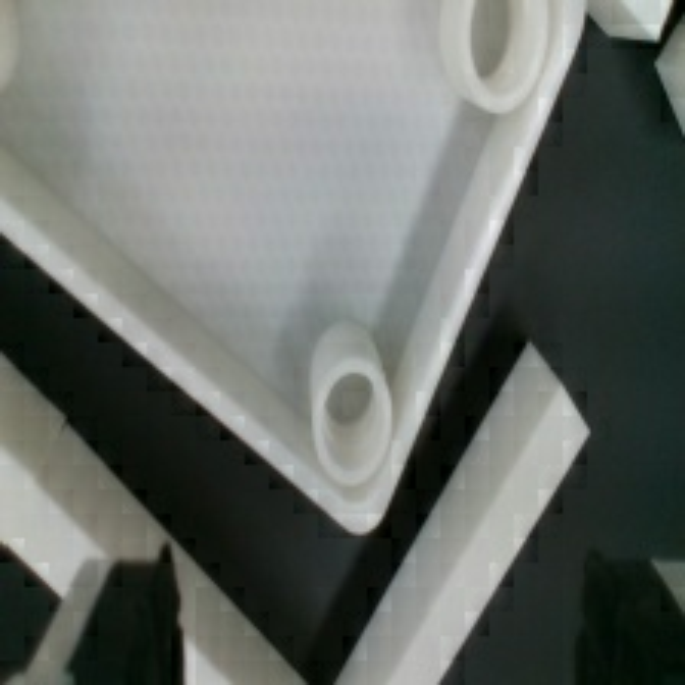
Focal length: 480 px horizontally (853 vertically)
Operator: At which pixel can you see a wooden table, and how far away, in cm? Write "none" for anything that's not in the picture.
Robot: none
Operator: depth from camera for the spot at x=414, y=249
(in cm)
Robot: 21.5 centimetres
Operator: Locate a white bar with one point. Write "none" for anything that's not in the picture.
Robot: x=506, y=506
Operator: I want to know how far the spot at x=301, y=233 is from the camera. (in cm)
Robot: 20.8 centimetres
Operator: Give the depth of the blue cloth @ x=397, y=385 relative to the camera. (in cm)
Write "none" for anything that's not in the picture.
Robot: none
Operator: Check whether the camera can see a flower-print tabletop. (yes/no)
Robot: No
